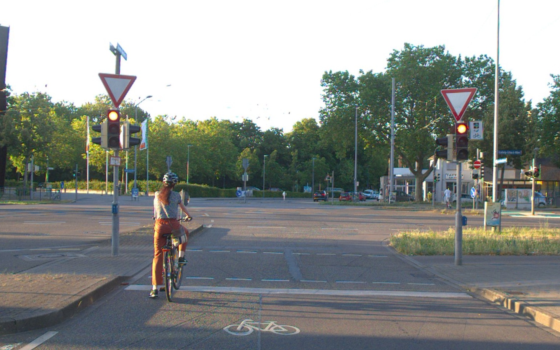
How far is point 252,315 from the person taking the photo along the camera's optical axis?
7860mm

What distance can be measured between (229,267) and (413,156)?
52388mm

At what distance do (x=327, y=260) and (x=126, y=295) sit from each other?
20.7ft

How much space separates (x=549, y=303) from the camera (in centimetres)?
845

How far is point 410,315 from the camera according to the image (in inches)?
315

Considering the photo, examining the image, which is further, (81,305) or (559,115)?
(559,115)

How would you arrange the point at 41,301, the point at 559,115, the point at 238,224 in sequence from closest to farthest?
the point at 41,301
the point at 238,224
the point at 559,115

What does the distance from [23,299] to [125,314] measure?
124cm

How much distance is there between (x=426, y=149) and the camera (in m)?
63.2

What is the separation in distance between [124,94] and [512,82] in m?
53.5

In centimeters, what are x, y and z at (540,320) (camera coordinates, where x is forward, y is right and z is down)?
(786, 337, 179)

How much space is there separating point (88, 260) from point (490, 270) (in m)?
8.58

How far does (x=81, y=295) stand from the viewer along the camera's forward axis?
8257 millimetres

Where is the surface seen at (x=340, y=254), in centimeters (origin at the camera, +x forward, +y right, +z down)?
(1579, 156, 195)

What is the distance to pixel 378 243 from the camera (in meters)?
19.2

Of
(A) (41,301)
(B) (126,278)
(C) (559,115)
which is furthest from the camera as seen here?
(C) (559,115)

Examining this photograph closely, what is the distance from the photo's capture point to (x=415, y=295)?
955 centimetres

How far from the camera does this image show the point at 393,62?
218 feet

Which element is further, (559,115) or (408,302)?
(559,115)

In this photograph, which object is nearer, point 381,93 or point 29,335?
point 29,335

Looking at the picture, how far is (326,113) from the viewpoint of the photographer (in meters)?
69.2

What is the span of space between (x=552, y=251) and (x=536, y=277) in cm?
558

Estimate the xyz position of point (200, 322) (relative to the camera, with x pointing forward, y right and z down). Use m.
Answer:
(7.44, -0.96, 1.70)
